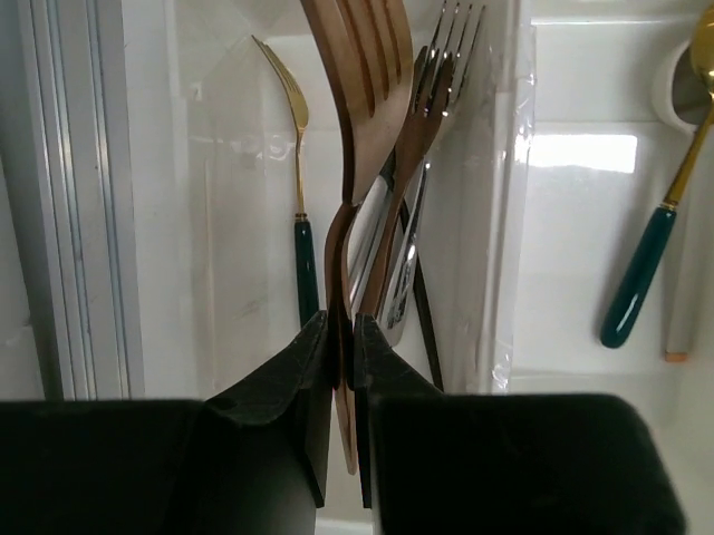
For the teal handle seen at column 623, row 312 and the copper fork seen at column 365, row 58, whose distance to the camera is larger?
The teal handle lies farther out.
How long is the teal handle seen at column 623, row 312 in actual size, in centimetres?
Around 8 cm, longest side.
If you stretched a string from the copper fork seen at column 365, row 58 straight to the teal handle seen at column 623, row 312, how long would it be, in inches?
My estimate is 9 in.
